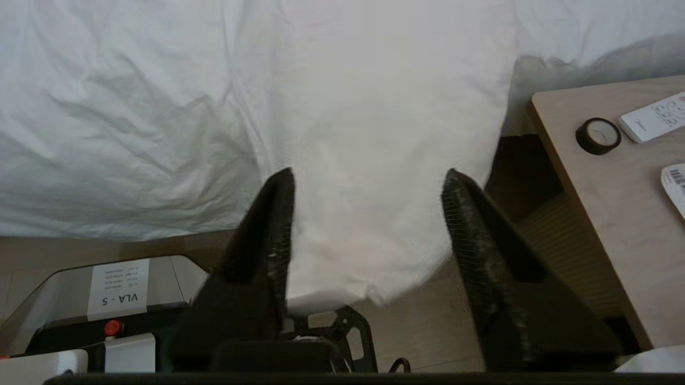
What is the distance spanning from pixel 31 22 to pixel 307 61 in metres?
0.354

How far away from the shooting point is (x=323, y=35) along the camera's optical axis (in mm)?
443

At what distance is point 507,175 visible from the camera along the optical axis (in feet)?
3.428

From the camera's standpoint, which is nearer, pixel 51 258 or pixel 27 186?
pixel 27 186

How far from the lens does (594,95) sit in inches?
21.63

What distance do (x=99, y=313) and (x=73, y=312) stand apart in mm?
40

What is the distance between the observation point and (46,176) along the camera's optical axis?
514 mm

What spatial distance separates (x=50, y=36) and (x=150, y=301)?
1.502ft

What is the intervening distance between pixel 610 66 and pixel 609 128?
131 mm

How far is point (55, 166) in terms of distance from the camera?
19.86 inches

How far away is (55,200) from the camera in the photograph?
0.557 meters

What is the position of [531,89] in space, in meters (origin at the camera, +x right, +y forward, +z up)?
(0.319, 0.581, 0.179)

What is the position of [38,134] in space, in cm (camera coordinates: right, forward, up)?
(-42.3, 47.3, 8.4)

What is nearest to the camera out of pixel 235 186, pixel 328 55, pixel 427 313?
pixel 328 55

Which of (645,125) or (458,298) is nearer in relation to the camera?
(645,125)

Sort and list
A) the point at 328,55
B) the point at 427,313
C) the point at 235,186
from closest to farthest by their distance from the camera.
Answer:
the point at 328,55 < the point at 235,186 < the point at 427,313

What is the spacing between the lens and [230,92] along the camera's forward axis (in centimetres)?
47.2

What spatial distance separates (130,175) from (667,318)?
76.5 centimetres

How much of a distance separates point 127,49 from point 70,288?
44.7 centimetres

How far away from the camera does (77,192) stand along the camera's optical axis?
549mm

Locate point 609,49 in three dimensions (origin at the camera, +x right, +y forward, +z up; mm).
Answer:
(420, 536, 229)

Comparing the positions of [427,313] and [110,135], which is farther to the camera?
[427,313]

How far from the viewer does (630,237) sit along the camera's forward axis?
1.497 feet
